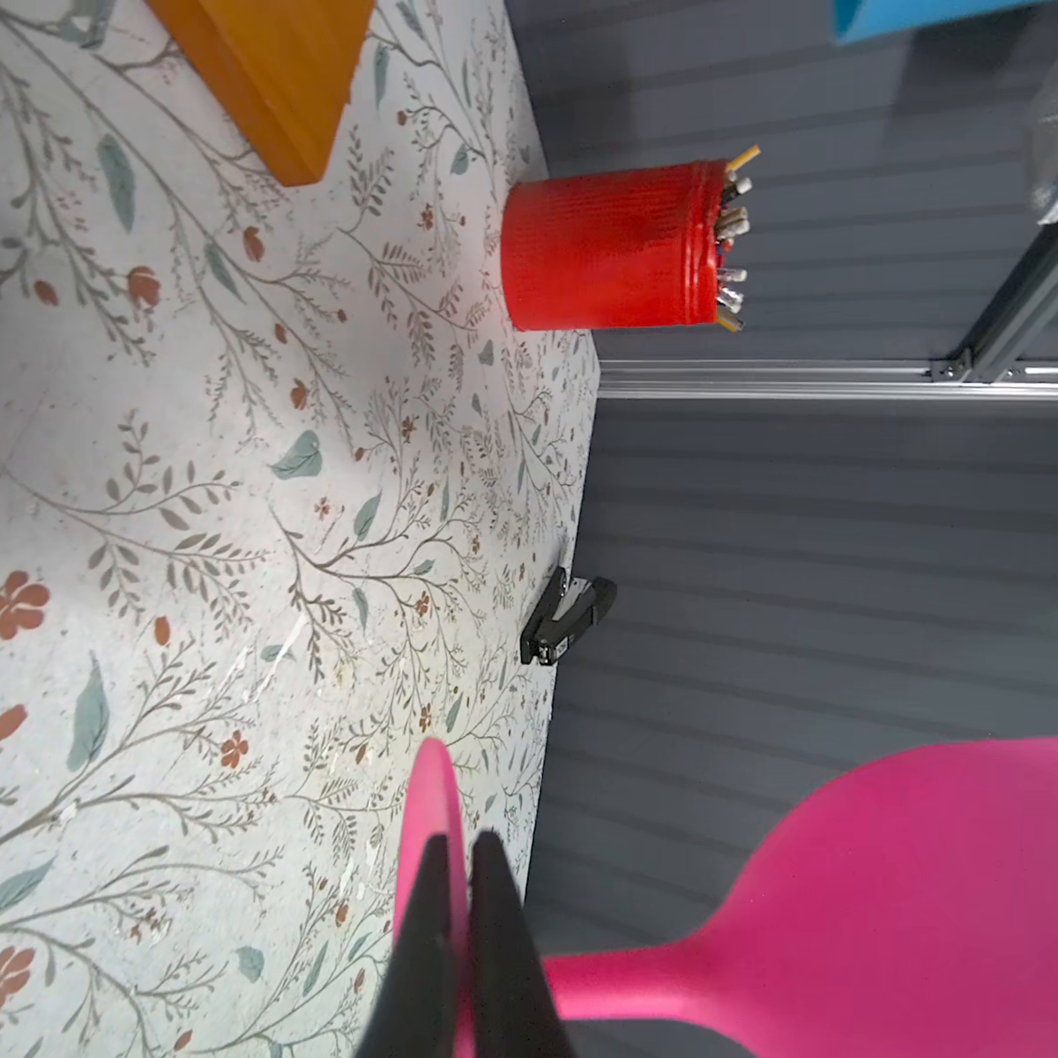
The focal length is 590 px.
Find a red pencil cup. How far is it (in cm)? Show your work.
Pixel: (609, 255)
Opposite edges: (502, 252), (713, 242)
Apparent size = sqrt((713 - 502)^2 + (252 - 242)^2) = 211 px
Actual size ≈ 14.7 cm
Distance from the camera = focal length * actual size / apparent size = 590 * 14.7 / 211 = 41.1 cm
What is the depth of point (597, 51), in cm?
47.8
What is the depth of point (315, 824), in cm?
29.1
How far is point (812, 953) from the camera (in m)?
0.099
